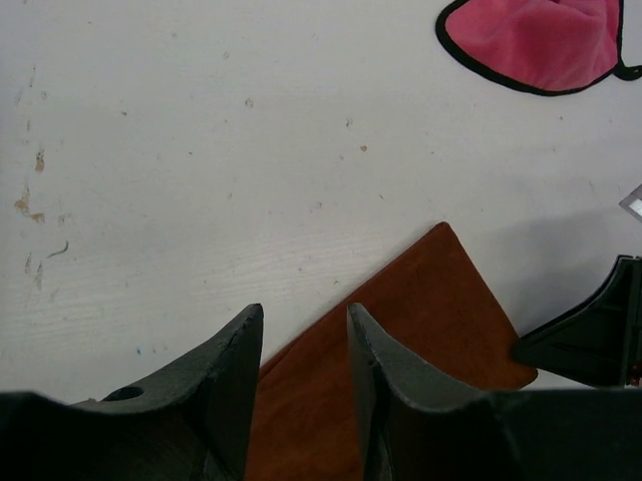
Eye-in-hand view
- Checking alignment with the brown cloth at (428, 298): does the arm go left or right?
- Right
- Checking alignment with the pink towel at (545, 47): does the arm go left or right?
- Right
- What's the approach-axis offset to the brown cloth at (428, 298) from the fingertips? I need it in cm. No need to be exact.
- About 11 centimeters
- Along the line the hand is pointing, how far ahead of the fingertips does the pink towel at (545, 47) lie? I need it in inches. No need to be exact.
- About 13 inches
